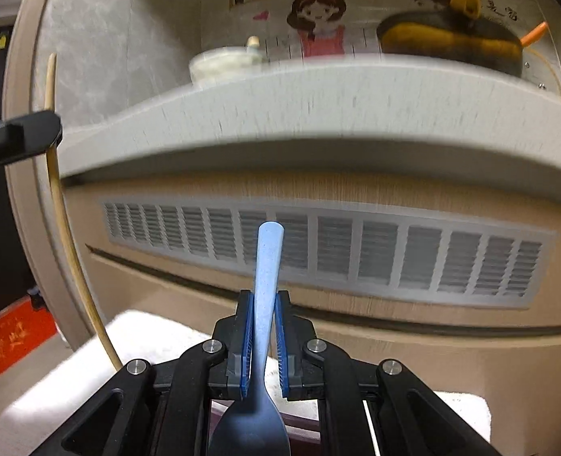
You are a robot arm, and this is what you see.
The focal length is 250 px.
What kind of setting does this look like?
Indoors, by a curved counter or shelf
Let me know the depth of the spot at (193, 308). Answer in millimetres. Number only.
320
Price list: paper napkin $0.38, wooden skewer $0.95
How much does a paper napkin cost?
A paper napkin costs $0.38.
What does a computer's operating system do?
It manages the computer's hardware and lets other programs run.
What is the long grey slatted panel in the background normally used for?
Letting air through
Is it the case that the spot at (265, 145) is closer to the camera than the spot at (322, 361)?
No.
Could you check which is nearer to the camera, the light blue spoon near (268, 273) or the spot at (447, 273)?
light blue spoon near (268, 273)
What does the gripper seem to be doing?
It seems to be gripping a light blue utensil by its handle.
